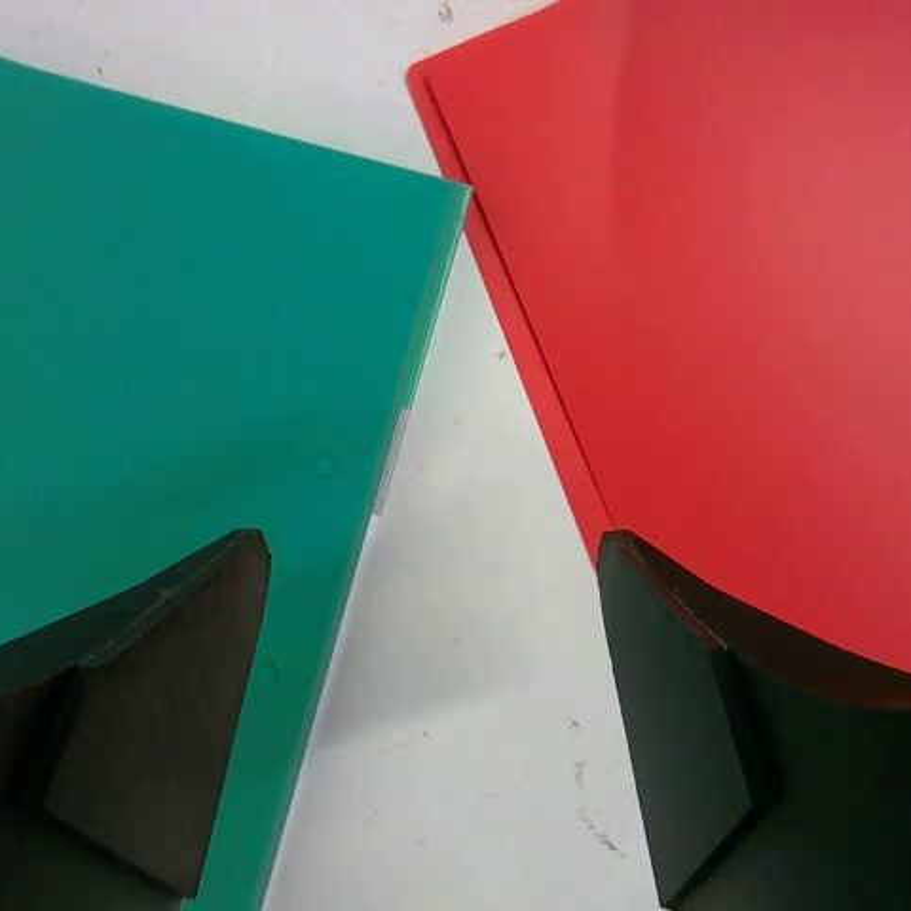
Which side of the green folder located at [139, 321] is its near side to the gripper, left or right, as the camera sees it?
right
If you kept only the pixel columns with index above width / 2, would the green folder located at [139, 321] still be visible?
no
